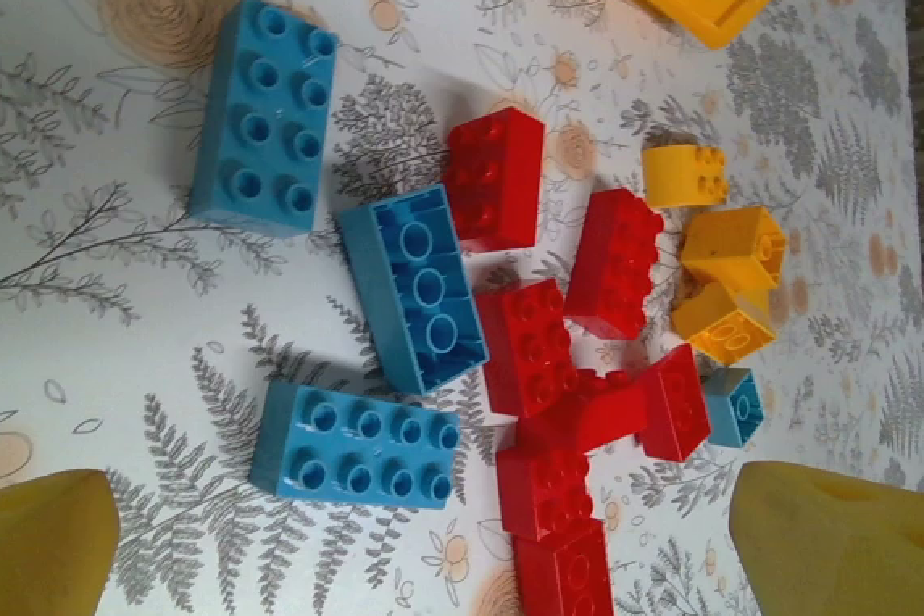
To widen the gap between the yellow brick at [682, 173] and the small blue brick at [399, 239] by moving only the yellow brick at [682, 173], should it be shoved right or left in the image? right
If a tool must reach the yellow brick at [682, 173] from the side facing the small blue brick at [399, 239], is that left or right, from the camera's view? left
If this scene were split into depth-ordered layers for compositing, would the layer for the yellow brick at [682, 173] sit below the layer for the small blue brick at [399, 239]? yes
